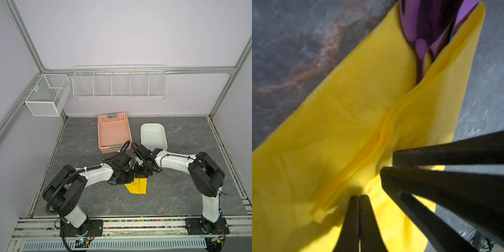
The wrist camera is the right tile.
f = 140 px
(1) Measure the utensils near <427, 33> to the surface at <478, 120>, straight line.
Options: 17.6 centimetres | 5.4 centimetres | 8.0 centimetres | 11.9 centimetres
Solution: 11.9 centimetres
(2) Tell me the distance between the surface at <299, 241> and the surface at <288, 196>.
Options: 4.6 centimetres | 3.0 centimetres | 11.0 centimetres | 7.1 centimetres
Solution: 3.0 centimetres
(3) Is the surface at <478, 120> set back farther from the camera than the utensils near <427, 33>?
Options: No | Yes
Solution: Yes
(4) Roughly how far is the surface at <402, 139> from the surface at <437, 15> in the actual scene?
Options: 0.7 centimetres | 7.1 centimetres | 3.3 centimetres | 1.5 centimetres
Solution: 7.1 centimetres
